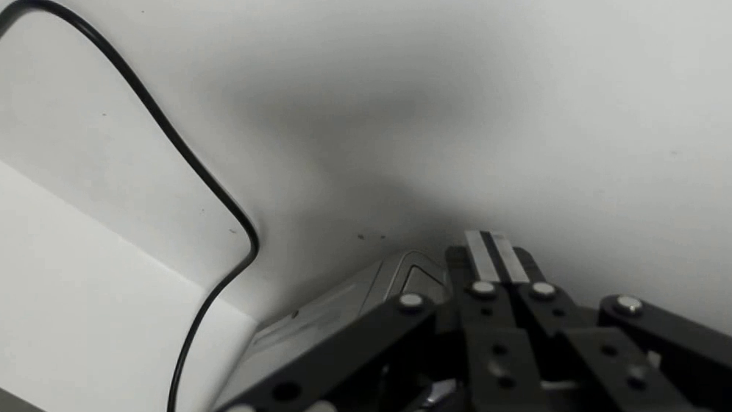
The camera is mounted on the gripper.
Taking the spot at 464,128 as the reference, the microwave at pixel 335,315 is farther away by 3.8 inches.
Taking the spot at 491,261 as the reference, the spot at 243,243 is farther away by 11.6 inches.
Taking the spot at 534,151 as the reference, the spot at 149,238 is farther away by 10.4 inches.
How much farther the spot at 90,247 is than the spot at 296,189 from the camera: 6.7 inches.
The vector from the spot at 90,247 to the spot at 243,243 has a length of 7.5 inches.
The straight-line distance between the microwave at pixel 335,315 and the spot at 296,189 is 3.6 inches.
